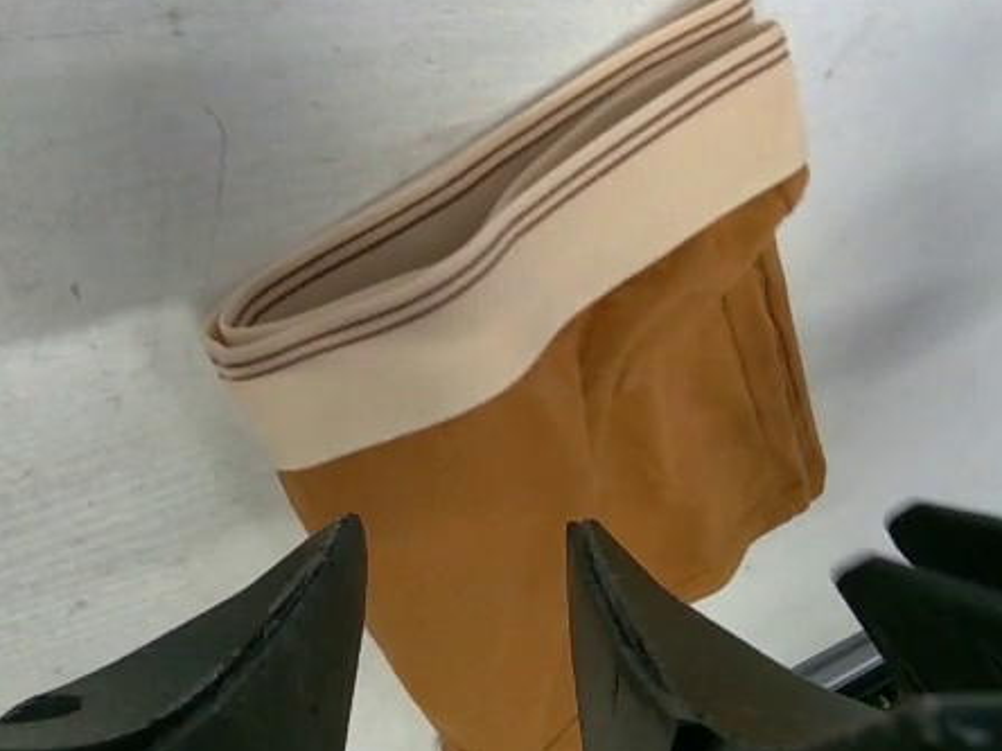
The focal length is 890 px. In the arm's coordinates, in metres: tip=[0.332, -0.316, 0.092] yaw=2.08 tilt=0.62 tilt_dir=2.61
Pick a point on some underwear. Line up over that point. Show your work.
Underwear: pixel (540, 341)
Spot straight below the gripper: (339, 385)
Offset right in the image ≈ 0.051 m
Offset up in the image ≈ -0.005 m (measured parallel to the ground, though from here the point appears above the landing spot)
Image right, in the arm's axes = (cos(yaw), sin(yaw)) = (cos(2.08), sin(2.08)) = (-0.487, 0.873)
Image up, in the arm's axes = (-sin(yaw), cos(yaw)) = (-0.873, -0.487)
Move = offset right * image right + offset up * image up = 0.051 * (-0.487, 0.873) + (-0.005) * (-0.873, -0.487) = (-0.020, 0.047) m
Target = tip + move = (0.332, -0.316) + (-0.020, 0.047) = (0.312, -0.269) m
Distance to move = sqrt((-0.020)^2 + 0.047^2) = 0.051 m
Lined up already (within 0.02 m)? 0.051 >= 0.02, so no
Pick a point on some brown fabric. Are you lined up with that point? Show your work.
Brown fabric: pixel (662, 422)
Spot straight below the gripper: (339, 385)
Offset right in the image ≈ 0.104 m
Offset up in the image ≈ -0.051 m
Image right, in the arm's axes = (cos(yaw), sin(yaw)) = (cos(2.08), sin(2.08)) = (-0.487, 0.873)
Image up, in the arm's axes = (-sin(yaw), cos(yaw)) = (-0.873, -0.487)
Move = offset right * image right + offset up * image up = 0.104 * (-0.487, 0.873) + (-0.051) * (-0.873, -0.487) = (-0.006, 0.116) m
Target = tip + move = (0.332, -0.316) + (-0.006, 0.116) = (0.326, -0.200) m
Distance to move = sqrt((-0.006)^2 + 0.116^2) = 0.116 m
Lined up (within 0.02 m)? 0.116 >= 0.02, so no
